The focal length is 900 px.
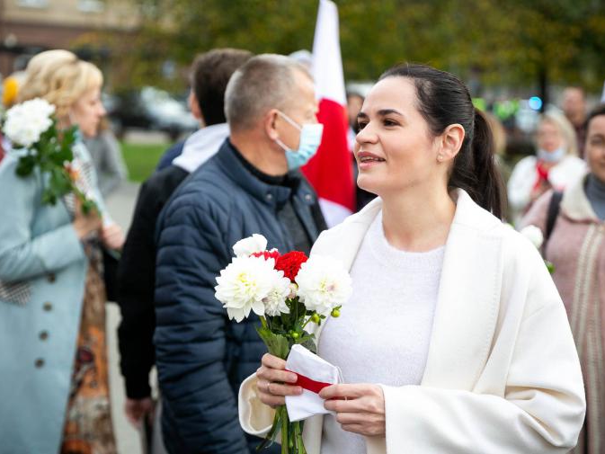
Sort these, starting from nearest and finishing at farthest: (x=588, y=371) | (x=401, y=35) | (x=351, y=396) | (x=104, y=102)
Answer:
(x=351, y=396) < (x=588, y=371) < (x=401, y=35) < (x=104, y=102)

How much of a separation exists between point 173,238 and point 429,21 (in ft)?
55.2

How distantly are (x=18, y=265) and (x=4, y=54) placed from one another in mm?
50071

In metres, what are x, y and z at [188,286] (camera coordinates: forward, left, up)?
(3.33, 0.42, -0.22)

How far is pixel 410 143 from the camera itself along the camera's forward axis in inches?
102

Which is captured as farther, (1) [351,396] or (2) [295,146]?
(2) [295,146]

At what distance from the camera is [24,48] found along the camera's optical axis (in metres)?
39.6

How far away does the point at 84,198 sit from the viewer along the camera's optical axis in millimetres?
4397

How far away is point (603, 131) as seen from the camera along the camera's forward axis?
4340 millimetres

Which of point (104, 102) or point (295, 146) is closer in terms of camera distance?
point (295, 146)

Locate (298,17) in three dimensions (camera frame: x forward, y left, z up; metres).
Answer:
(15.99, 0.06, 3.73)

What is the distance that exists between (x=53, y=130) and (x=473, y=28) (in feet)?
54.5

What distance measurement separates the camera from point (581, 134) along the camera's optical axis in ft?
33.2

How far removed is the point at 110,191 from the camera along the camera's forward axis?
8.07 meters

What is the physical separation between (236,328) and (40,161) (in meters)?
1.45

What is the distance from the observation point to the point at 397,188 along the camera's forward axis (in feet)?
8.56

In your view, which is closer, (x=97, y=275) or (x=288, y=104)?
(x=288, y=104)

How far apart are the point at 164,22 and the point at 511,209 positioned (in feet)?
41.0

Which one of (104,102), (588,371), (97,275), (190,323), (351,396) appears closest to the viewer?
(351,396)

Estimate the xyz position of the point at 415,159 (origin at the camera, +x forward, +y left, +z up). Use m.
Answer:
(2.59, -0.33, 0.19)

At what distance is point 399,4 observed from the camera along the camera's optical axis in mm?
19449

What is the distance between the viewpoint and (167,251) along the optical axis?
11.1 ft

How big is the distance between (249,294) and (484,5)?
18.6 m
